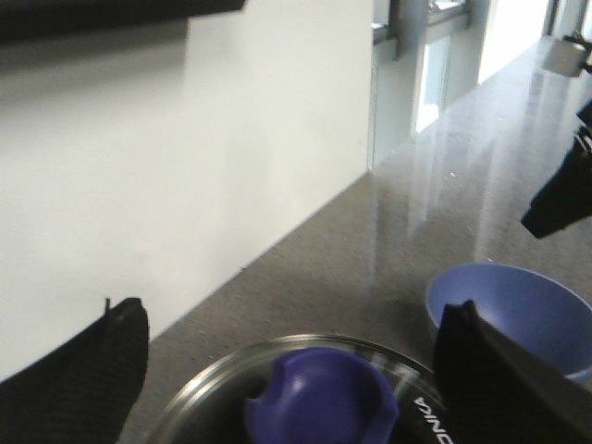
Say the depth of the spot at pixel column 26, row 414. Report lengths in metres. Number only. 0.07
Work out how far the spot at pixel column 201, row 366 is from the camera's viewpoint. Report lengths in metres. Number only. 0.44
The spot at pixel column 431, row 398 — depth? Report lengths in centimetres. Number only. 23
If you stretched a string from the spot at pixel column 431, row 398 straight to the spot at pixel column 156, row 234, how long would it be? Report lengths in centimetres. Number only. 30
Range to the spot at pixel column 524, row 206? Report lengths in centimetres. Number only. 70
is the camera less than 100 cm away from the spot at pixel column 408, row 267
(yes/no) Yes
